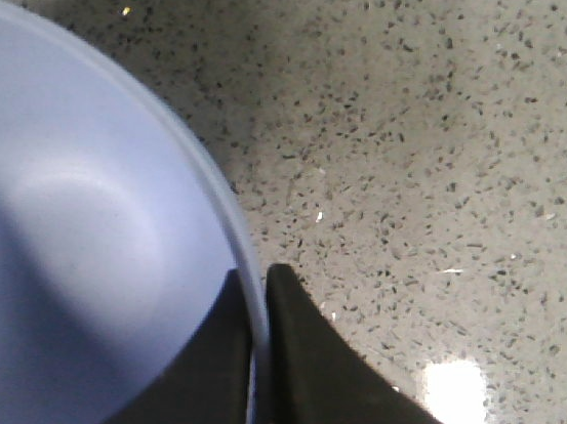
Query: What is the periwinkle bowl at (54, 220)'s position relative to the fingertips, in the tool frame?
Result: 60 millimetres left; 6 millimetres up; 33 millimetres forward
